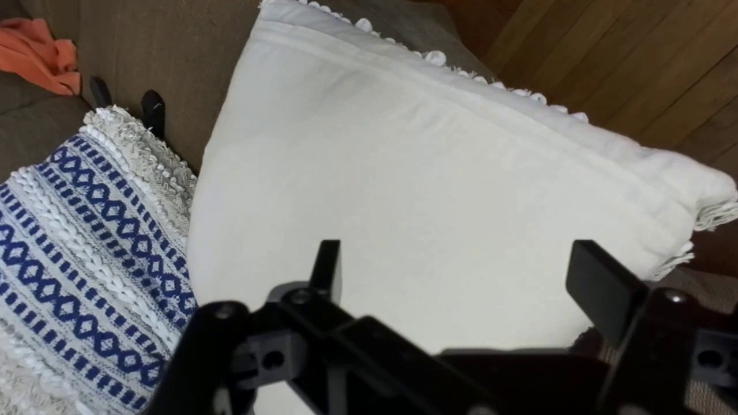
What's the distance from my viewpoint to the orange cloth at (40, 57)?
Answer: 1042 mm.
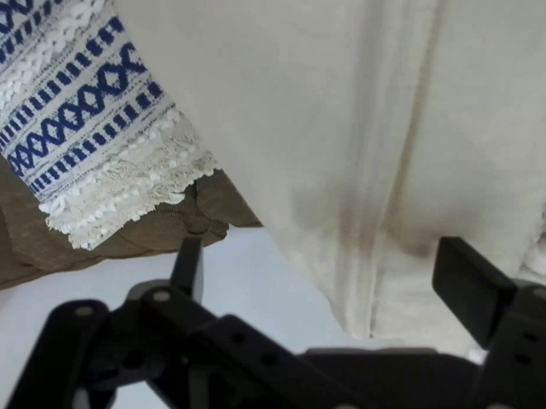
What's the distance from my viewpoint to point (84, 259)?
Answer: 916 mm.
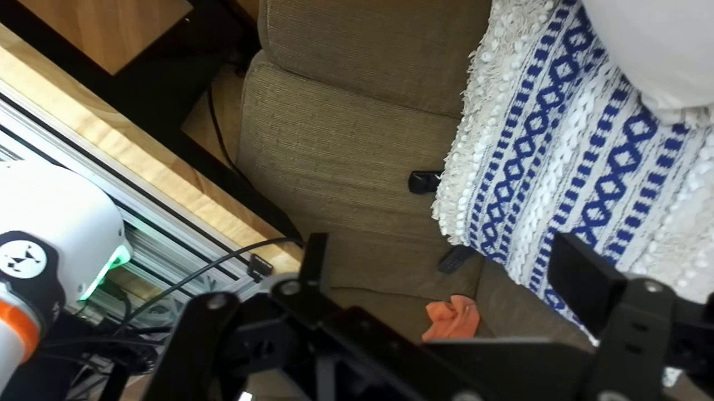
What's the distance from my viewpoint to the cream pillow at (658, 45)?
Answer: 490 mm.
